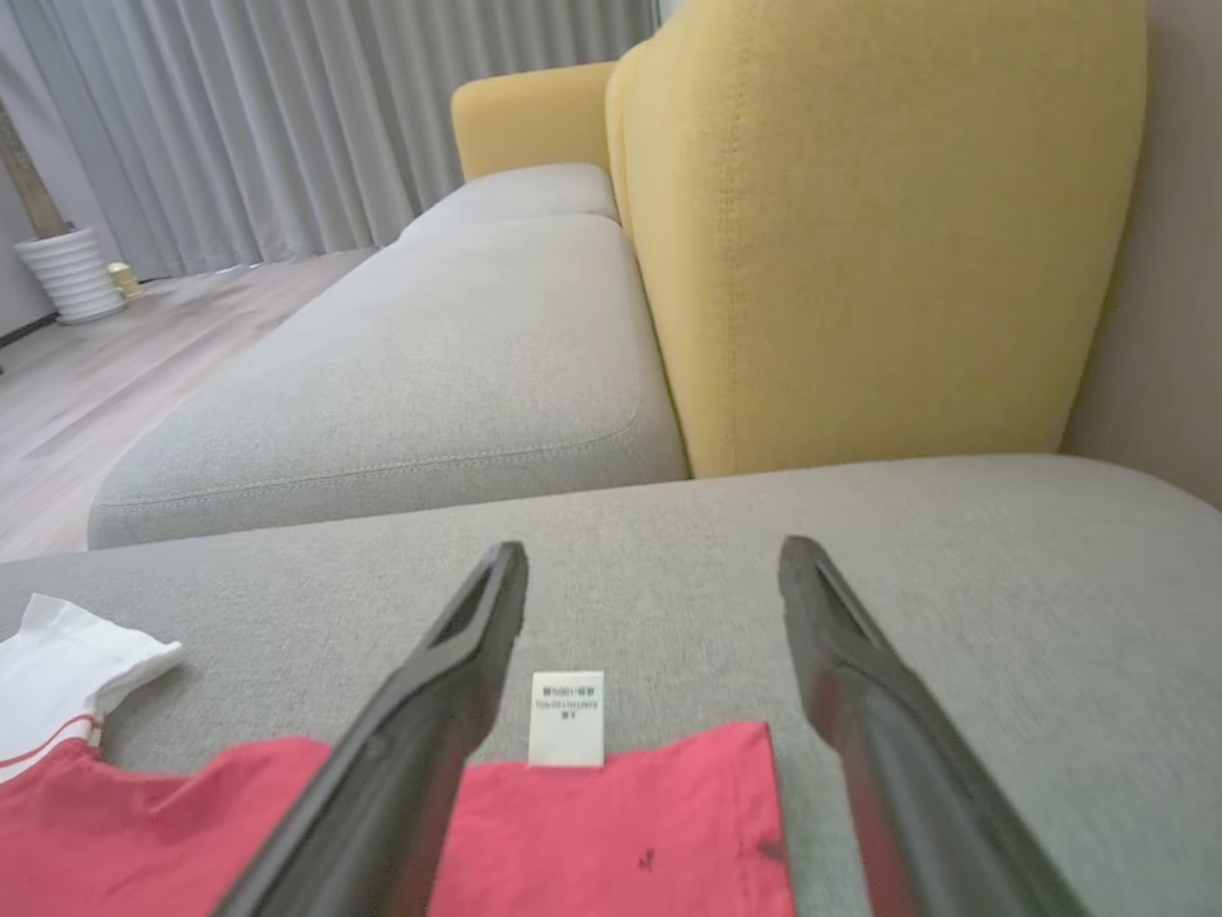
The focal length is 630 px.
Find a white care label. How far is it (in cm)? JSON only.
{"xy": [568, 718], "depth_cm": 22.3}
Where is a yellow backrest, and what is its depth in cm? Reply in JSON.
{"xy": [873, 229], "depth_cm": 40.7}
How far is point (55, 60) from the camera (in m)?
2.821
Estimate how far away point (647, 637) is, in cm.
27.8
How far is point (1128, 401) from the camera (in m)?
0.469
